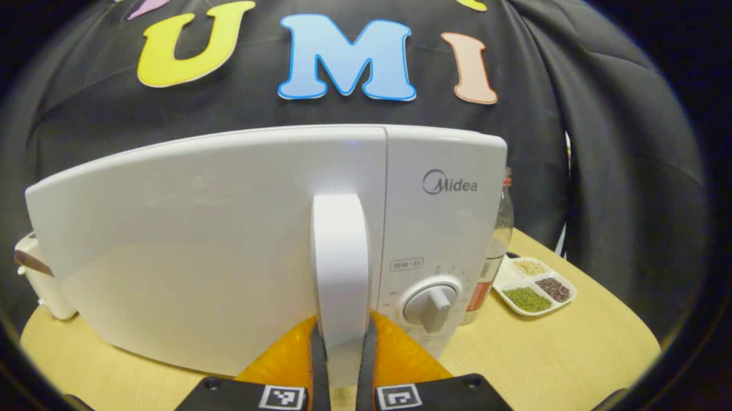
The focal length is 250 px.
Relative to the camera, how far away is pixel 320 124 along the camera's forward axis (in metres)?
0.568

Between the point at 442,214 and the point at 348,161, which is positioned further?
the point at 442,214

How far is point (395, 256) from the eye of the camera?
0.131 m

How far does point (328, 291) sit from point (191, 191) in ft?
0.283

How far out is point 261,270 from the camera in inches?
4.69

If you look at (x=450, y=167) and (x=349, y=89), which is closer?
(x=450, y=167)

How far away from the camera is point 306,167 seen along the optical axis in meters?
0.106

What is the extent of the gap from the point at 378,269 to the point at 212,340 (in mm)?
142

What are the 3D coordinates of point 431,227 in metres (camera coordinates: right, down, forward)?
(0.036, 0.014, 0.131)

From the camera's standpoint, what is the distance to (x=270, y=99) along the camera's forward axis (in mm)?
515

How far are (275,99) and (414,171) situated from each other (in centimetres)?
54.3

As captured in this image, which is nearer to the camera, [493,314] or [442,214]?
[442,214]

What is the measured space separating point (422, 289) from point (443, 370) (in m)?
0.066

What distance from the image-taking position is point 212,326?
0.413 feet

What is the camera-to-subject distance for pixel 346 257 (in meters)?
0.093

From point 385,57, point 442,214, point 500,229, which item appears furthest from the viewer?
point 385,57

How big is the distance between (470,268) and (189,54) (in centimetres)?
75.9

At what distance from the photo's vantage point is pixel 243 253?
114 mm

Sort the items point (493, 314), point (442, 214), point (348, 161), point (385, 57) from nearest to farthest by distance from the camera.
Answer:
1. point (348, 161)
2. point (442, 214)
3. point (493, 314)
4. point (385, 57)

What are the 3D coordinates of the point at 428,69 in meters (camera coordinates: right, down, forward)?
(0.195, -0.455, 0.599)

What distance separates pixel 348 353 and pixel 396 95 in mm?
653

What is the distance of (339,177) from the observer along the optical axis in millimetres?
111

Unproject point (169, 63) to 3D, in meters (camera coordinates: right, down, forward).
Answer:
(-0.494, -0.443, 0.370)
